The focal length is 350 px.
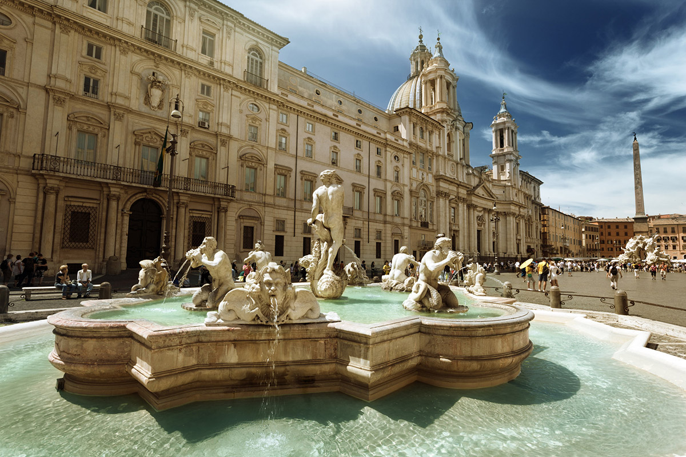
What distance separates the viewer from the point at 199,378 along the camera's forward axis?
346 centimetres

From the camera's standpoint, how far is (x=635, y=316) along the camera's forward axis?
7641 mm

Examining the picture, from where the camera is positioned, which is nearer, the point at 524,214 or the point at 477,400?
the point at 477,400

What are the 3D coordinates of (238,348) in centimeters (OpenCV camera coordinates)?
(-105, 121, 352)

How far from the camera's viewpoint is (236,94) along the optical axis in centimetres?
2400

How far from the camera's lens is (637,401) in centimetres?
369

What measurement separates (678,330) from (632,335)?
129 cm

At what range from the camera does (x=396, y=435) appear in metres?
2.98

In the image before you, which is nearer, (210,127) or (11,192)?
(11,192)

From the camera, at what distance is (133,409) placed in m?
3.33

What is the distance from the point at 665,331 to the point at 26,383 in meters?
9.96

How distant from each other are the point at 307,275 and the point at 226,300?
366 cm

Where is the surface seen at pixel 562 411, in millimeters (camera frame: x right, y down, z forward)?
(2168, 1807, 3457)

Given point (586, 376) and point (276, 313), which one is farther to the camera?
point (586, 376)

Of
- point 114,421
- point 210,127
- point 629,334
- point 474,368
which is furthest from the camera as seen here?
point 210,127

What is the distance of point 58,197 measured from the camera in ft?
55.3

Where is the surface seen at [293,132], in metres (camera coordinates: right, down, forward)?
(-3.89, -7.54, 27.59)

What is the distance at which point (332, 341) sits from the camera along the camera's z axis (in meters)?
3.71

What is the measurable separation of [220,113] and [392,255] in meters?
19.5

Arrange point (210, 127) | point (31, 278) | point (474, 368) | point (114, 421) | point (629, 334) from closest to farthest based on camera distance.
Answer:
point (114, 421) < point (474, 368) < point (629, 334) < point (31, 278) < point (210, 127)

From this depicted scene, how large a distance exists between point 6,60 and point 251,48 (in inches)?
548

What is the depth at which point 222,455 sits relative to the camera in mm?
2613

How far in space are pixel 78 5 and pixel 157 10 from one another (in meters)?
4.32
